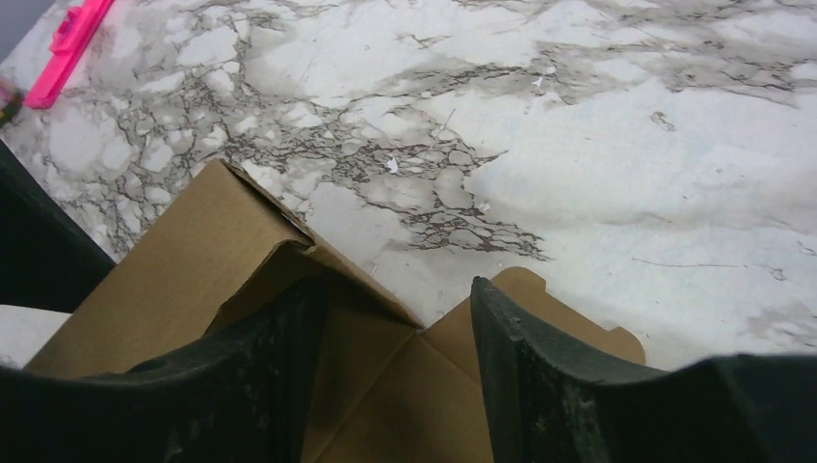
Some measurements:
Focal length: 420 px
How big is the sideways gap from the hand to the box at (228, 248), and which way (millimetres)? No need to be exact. Left 45 millimeters.
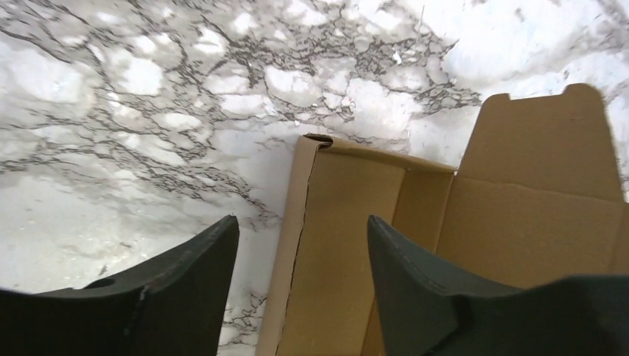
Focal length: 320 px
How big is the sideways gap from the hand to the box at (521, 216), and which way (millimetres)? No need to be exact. Right 109 millimeters.
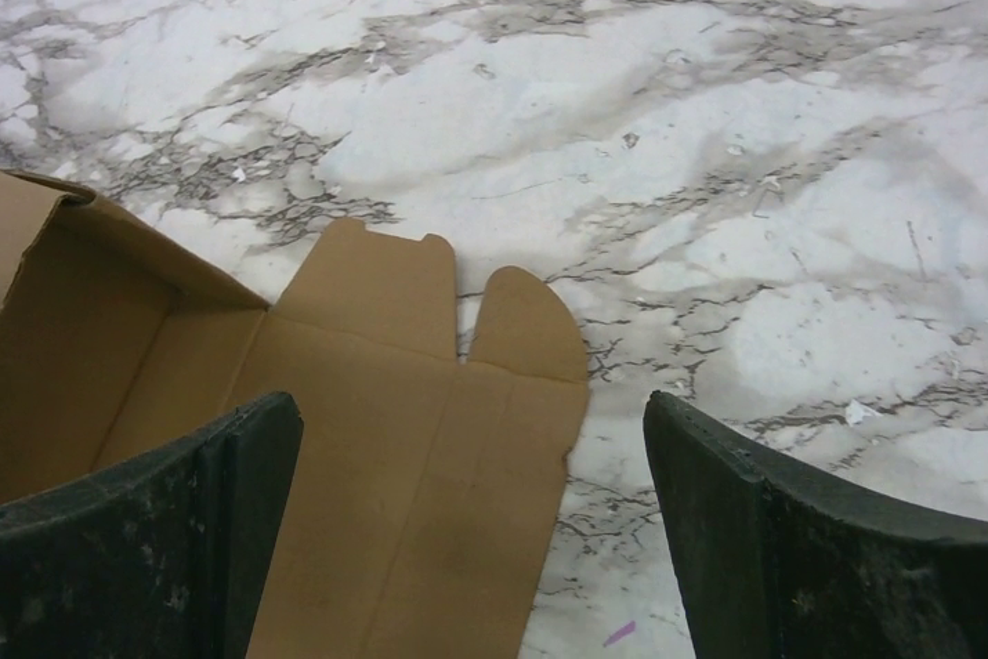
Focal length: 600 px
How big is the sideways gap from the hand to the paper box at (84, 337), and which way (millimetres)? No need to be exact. Left 152 millimeters.
